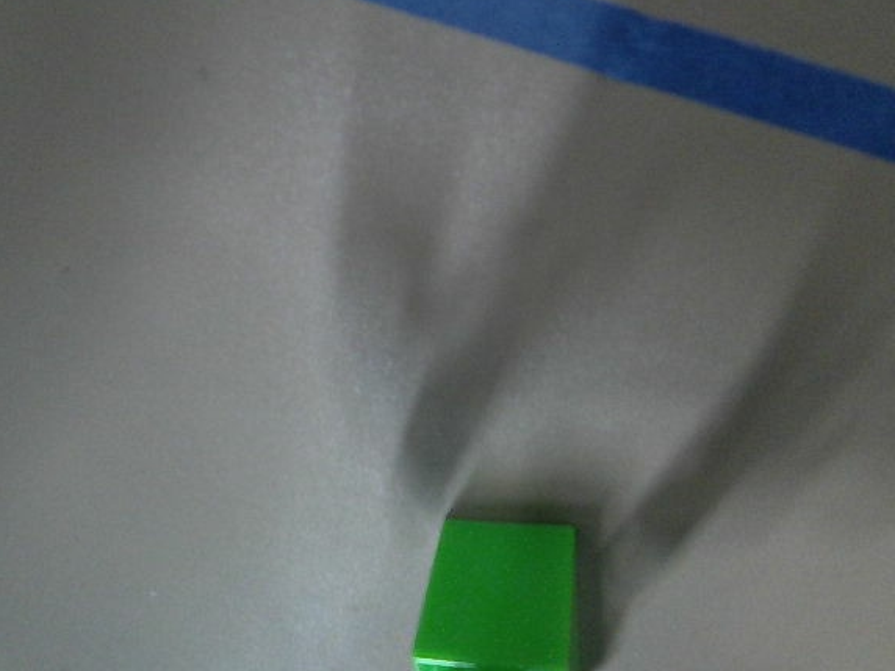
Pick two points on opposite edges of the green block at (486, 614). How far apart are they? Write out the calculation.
Physical span ~ 3.3 cm
Edges: (422, 613), (574, 616)
Span in the image = sqrt((574 - 422)**2 + (616 - 613)**2) = 152 px
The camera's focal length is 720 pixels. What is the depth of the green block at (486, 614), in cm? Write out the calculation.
Distance from the camera = focal length * physical span / span in the image = 720 * 3.3 / 152 = 15.6 cm
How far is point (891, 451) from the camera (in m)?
0.146
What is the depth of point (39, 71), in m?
0.144
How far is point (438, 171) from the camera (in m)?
0.137
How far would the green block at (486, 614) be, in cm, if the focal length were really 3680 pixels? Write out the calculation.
Distance from the camera = focal length * physical span / span in the image = 3680 * 3.3 / 152 = 79.9 cm
